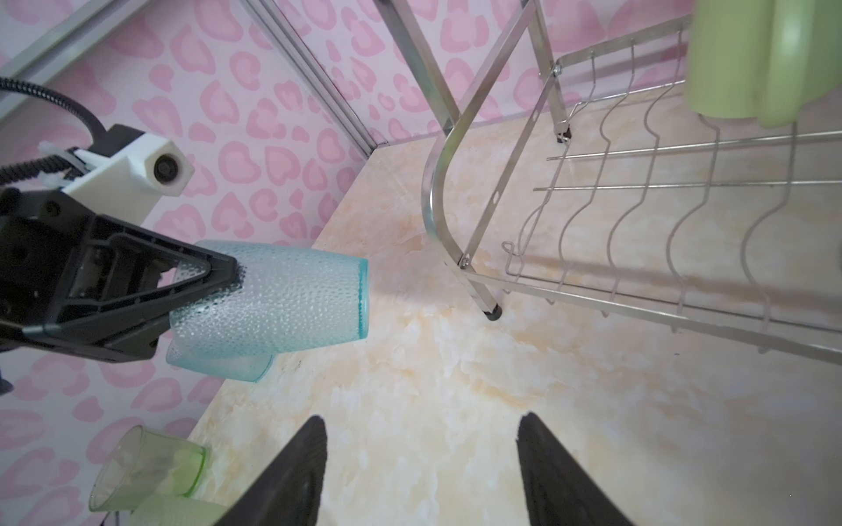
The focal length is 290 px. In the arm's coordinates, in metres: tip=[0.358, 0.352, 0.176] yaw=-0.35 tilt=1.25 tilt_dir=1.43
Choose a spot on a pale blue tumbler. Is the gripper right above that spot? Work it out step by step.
Pale blue tumbler: at (283, 296)
Where the gripper would land: (548, 487)
Gap right in the picture ≈ -0.097 m
Gap up in the picture ≈ 0.086 m
Picture right, in the arm's axes = (cos(yaw), sin(yaw)) = (cos(-0.35), sin(-0.35)) = (0.939, -0.343)
Picture up, in the arm's axes = (-sin(yaw), cos(yaw)) = (0.343, 0.939)
Move = gap right × picture right + gap up × picture up = -0.097 × (0.939, -0.343) + 0.086 × (0.343, 0.939) = (-0.062, 0.114) m
New position = tip + move = (0.358, 0.352) + (-0.062, 0.114) = (0.296, 0.466) m
Distance to move = √((-0.062)² + 0.114²) = 0.130 m
Lined up (within 0.02 m)? 0.130 ≥ 0.02, so no
